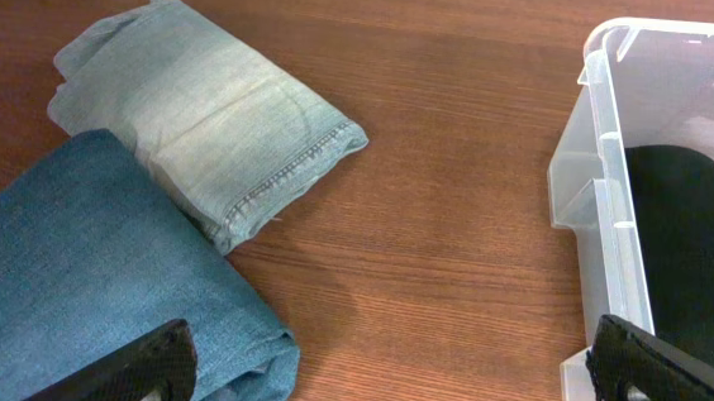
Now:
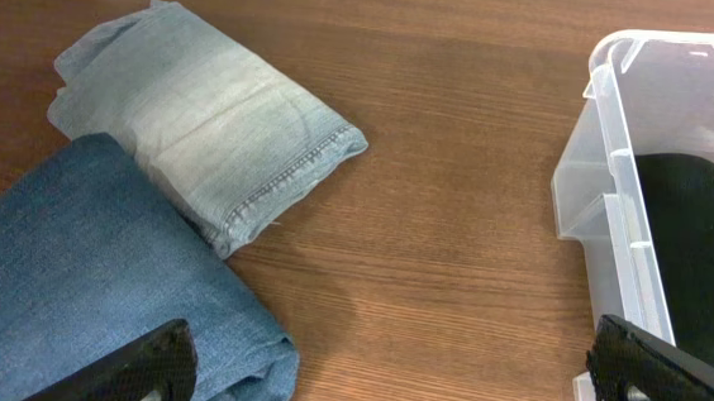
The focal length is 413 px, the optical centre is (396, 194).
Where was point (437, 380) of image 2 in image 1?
[437, 374]
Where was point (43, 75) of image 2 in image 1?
[43, 72]
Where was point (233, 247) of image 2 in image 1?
[234, 243]
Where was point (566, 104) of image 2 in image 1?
[566, 100]
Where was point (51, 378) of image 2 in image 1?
[53, 373]
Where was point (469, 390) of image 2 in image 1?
[468, 385]
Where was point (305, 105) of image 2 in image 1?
[306, 101]
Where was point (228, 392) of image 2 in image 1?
[229, 387]
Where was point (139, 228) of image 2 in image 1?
[140, 223]
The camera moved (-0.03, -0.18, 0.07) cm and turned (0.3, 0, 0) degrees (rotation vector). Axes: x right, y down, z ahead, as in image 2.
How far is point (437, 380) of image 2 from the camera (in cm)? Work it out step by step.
Same point in image 1: (437, 374)
Lens distortion: small
Corrected for the turn = (437, 374) rotated by (-0.3, 0, 0) degrees = (437, 377)
Parallax in y = 377 - 380 = -3 px, too small to triangulate
Estimated depth: about 28.8 cm
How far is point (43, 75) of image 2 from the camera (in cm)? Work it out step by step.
Same point in image 1: (43, 72)
Lens distortion: small
Corrected for the turn = (43, 72) rotated by (-0.3, 0, 0) degrees = (44, 74)
Parallax in x = 44 - 43 = 1 px, too small to triangulate
Estimated depth: about 41.8 cm
